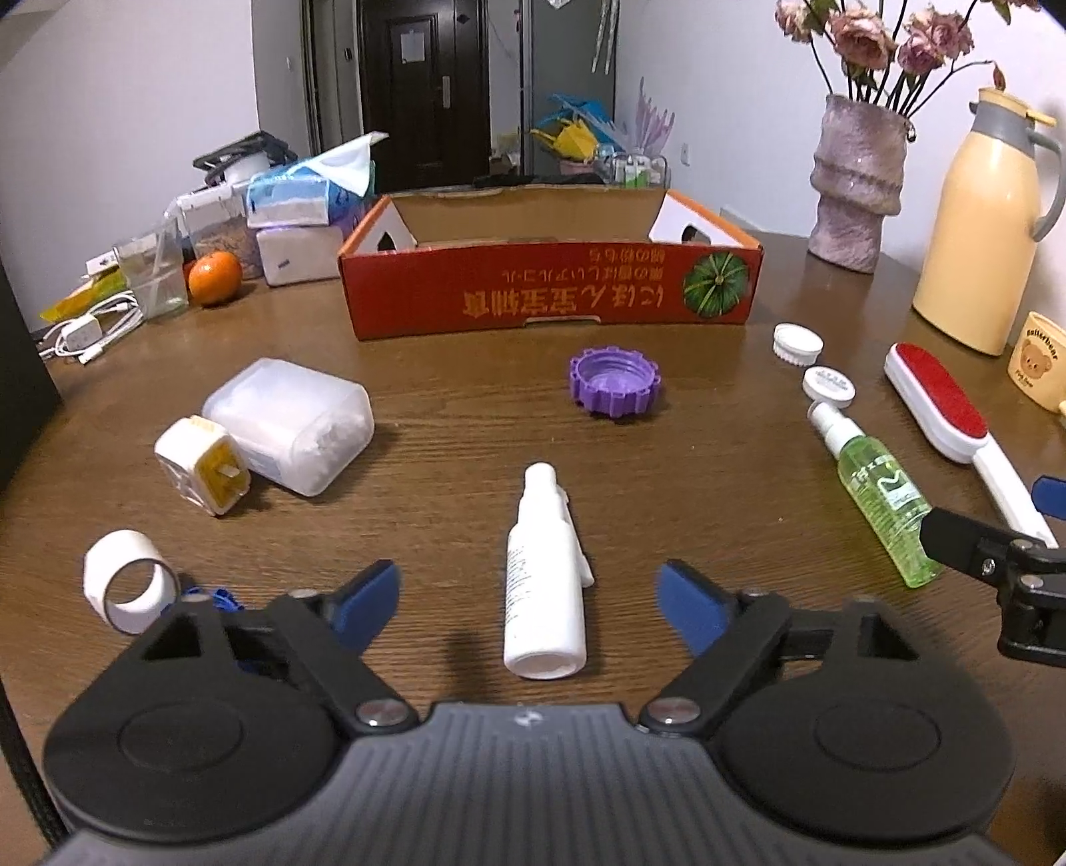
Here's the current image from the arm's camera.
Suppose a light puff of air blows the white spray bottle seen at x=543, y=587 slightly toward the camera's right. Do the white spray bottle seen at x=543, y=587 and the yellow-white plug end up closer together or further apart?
further apart
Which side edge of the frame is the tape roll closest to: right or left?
left
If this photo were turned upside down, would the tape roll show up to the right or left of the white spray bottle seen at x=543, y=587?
right
